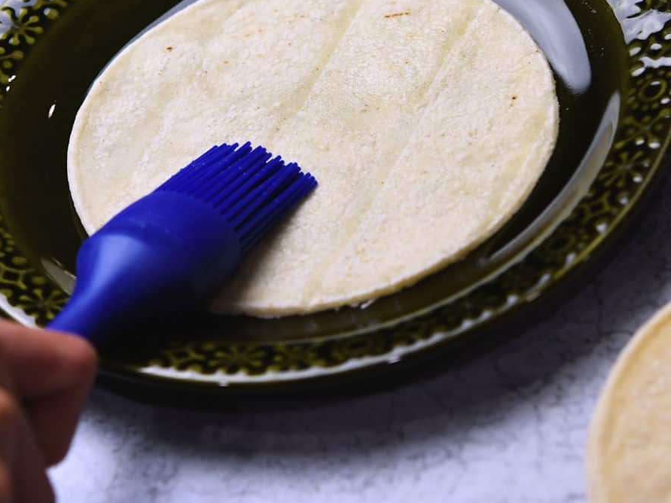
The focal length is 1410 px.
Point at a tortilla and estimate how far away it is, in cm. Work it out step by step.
Pixel: (336, 111)
Edge pixels: (76, 126), (554, 126)
Size in pixels = 554 - 76 = 478 px
True size ≈ 15.2 cm
Distance = focal length · true size / size in pixels = 1410 · 15.2 / 478 = 44.8 cm
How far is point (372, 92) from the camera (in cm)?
45.0
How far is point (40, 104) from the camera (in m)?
0.47
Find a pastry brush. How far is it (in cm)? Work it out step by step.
Pixel: (180, 242)
Edge pixels: (58, 330), (295, 163)
Size in pixels = √((295 - 58)² + (330 - 163)²) = 290 px
True size ≈ 8.1 cm
Distance = focal length · true size / size in pixels = 1410 · 8.1 / 290 = 39.4 cm
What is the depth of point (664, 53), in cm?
41.7
